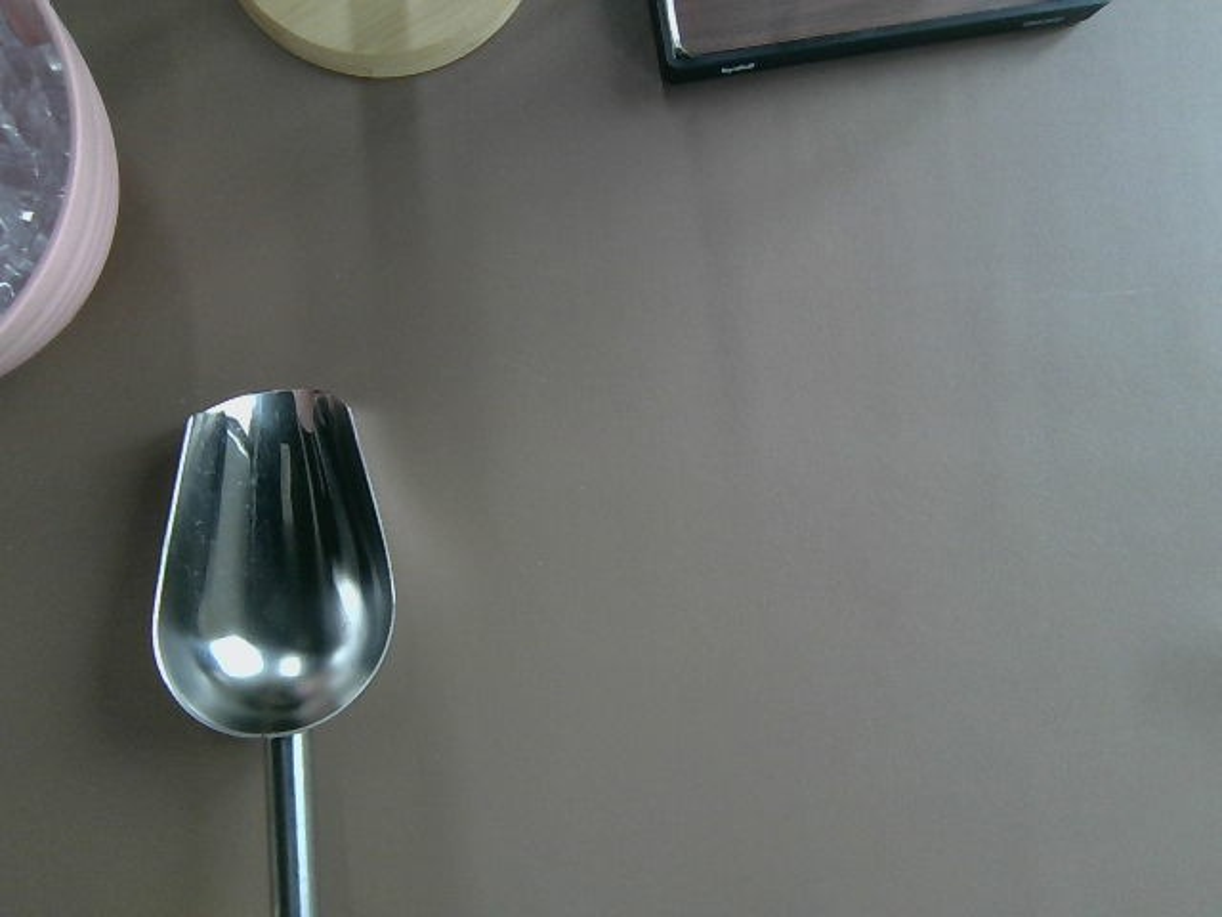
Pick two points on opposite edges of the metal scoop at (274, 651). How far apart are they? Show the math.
Actual span ≈ 9.1 cm
Edges: (151, 635), (378, 665)
Span in pixels = √((378 - 151)² + (665 - 635)²) = 229 px
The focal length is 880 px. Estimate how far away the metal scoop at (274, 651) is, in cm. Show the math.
Depth = focal length × actual span / span in pixels = 880 × 9.1 / 229 = 35.0 cm
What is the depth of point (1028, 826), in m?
0.41
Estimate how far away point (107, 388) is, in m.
0.39
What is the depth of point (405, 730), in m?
0.40
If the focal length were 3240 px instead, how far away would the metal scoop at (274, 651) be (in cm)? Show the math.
Depth = focal length × actual span / span in pixels = 3240 × 9.1 / 229 = 128.8 cm
